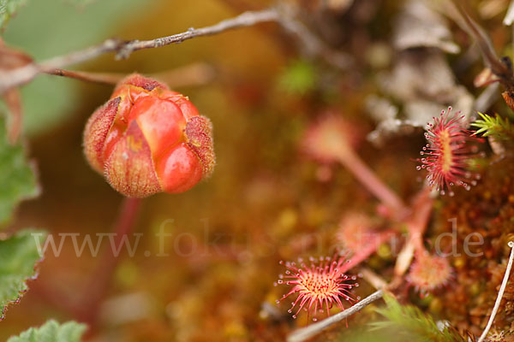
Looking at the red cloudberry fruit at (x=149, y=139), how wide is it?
0.6 in
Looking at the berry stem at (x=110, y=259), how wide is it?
0.1 in
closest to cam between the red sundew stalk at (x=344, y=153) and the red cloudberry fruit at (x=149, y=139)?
the red cloudberry fruit
